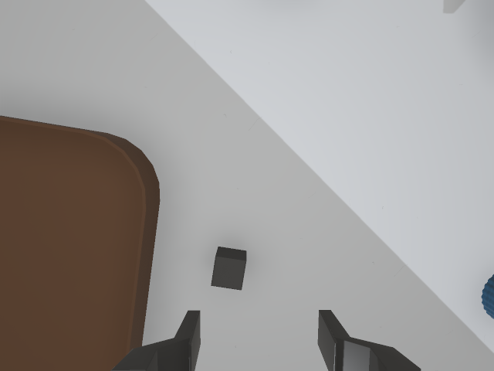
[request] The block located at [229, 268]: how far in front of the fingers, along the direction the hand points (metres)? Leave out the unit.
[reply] 0.074
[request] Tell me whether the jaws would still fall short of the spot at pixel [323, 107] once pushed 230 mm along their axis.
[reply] no
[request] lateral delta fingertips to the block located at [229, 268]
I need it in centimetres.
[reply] left 2.0
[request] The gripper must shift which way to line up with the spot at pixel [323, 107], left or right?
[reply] right
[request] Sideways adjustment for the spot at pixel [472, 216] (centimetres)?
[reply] right 19.6
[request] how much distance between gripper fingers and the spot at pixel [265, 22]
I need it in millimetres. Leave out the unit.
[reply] 225
